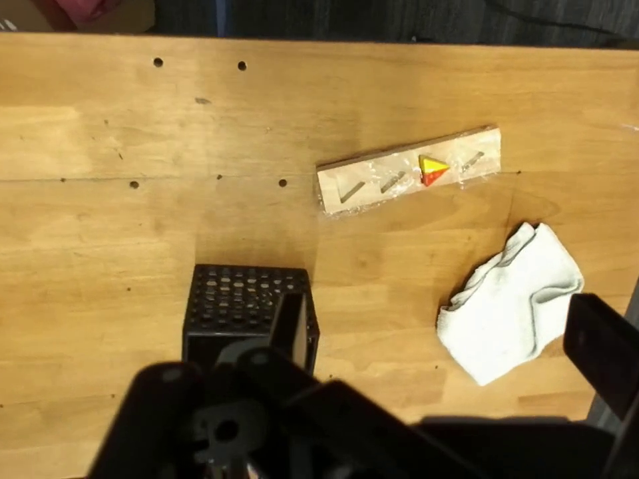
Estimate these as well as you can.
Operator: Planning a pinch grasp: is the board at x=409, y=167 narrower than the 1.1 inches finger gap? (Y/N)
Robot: N
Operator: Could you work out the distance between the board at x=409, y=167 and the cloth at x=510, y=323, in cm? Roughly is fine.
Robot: It's about 29 centimeters.
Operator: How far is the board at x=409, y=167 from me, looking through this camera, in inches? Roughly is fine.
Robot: 22 inches.
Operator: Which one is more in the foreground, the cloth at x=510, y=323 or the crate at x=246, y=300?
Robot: The nearer one is the crate.
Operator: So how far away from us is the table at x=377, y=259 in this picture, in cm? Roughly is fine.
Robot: Roughly 62 centimeters from the viewpoint.
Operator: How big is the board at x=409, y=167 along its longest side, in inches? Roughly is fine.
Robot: 9 inches.
